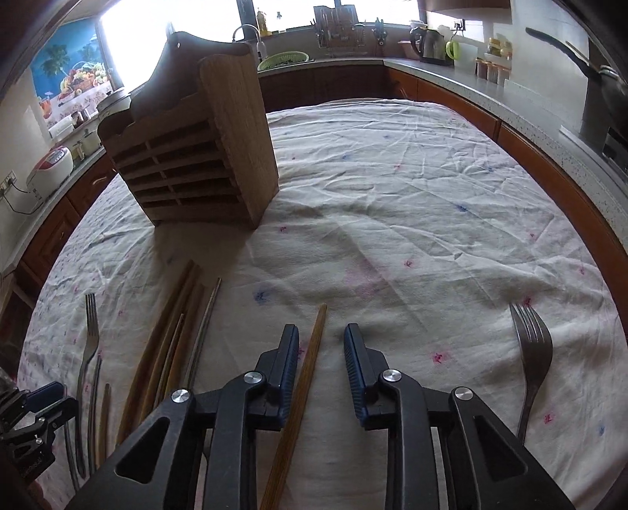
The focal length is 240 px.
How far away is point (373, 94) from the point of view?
98.2cm

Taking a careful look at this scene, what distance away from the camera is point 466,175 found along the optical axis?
8.02 inches

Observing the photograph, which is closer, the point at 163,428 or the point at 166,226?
the point at 163,428

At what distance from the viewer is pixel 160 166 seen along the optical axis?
0.506 feet

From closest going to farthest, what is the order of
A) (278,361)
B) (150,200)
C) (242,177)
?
(278,361), (242,177), (150,200)

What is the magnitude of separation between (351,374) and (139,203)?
0.841 feet

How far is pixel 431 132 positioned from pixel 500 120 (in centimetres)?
20.1

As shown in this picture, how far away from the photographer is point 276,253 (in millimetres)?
170

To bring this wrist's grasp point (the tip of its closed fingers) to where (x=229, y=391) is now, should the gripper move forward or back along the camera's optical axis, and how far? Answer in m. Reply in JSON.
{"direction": "back", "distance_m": 0.059}

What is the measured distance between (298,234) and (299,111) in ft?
1.081

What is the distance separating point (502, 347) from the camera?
0.104 m

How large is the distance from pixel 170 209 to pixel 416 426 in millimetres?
247

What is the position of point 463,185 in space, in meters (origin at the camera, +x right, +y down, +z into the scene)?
(0.140, -0.081, 0.194)

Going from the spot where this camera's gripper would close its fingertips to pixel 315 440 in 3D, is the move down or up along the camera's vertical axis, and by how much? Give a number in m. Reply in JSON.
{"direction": "down", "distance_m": 0.045}

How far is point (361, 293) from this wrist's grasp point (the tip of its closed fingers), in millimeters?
35

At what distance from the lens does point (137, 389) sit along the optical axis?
0.366 feet

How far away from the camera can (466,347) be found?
11.0 centimetres

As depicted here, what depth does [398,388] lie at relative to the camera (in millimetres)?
72

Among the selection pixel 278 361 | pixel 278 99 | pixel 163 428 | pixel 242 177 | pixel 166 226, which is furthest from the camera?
pixel 278 99

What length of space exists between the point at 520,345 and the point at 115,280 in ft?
1.097

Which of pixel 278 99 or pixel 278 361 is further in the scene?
pixel 278 99

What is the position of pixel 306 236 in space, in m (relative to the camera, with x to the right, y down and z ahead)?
(-0.009, -0.024, 0.177)

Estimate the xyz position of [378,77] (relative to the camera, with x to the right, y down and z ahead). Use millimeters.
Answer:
(295, -960, 901)

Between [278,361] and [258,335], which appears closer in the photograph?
[278,361]

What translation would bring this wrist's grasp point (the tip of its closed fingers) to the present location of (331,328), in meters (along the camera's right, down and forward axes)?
(0.006, -0.004, 0.002)

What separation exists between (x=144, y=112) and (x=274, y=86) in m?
1.178

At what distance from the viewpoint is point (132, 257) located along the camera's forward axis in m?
0.195
